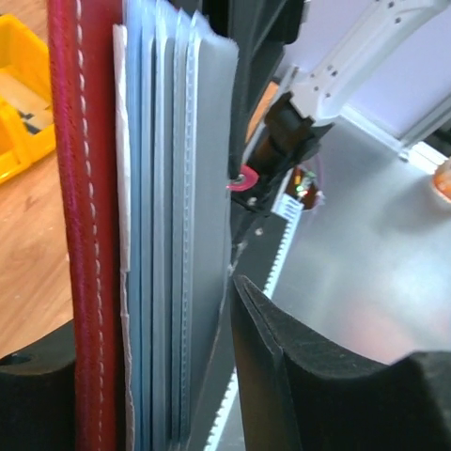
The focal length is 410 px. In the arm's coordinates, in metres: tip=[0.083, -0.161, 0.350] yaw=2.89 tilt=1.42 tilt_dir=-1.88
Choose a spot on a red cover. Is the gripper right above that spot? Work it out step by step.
Red cover: at (82, 19)
Going straight down, the gripper lands at: (84, 401)
Gap right in the picture ≈ -0.046 m
Gap up in the picture ≈ -0.007 m, after correcting for the viewing angle (in raw pixels, the point is above the landing spot)
Picture right, in the arm's axes = (cos(yaw), sin(yaw)) = (cos(2.89), sin(2.89)) = (-0.969, 0.249)
Picture up, in the arm's axes = (-sin(yaw), cos(yaw)) = (-0.249, -0.969)
Move = gap right × picture right + gap up × picture up = -0.046 × (-0.969, 0.249) + (-0.007) × (-0.249, -0.969) = (0.046, -0.005) m
Goal = tip + move = (0.083, -0.161) + (0.046, -0.005) = (0.129, -0.166) m
Distance to move = √(0.046² + (-0.005)²) = 0.046 m
Lined up (within 0.02 m)? 0.046 ≥ 0.02, so no
